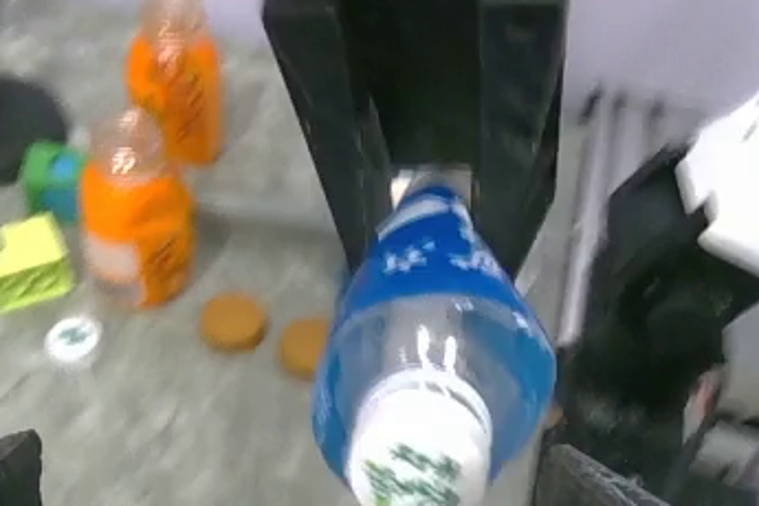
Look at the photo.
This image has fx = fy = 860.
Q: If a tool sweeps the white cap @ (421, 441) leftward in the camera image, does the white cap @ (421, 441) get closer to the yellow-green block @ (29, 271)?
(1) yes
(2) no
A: 1
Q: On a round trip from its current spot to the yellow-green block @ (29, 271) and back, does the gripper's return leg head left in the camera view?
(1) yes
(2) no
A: 2
